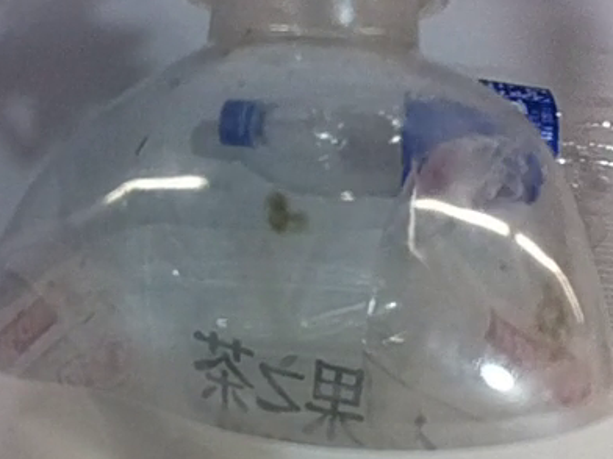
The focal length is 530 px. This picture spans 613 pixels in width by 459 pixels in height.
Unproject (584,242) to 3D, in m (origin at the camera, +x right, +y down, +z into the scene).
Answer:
(0.160, 0.006, 0.279)

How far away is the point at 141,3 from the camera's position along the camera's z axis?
1.128 ft

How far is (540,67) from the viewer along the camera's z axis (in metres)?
0.311

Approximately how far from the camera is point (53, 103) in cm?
32.7

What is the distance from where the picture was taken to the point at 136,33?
33.7 cm

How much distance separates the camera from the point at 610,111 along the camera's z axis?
301 millimetres

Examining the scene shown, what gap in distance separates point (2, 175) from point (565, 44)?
387 mm

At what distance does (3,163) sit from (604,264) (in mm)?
384

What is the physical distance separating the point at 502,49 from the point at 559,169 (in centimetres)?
8.7

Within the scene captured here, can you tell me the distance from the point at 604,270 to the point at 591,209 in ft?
0.119

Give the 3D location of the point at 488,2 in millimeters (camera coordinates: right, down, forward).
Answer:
(125, -154, 326)

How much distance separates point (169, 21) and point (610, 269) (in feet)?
1.052

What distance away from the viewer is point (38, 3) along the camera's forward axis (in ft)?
1.165

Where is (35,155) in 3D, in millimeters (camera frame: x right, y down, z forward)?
(-178, -51, 317)

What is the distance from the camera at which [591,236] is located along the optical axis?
0.919 ft

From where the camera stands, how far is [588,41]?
315 millimetres

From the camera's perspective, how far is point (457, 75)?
0.291 m
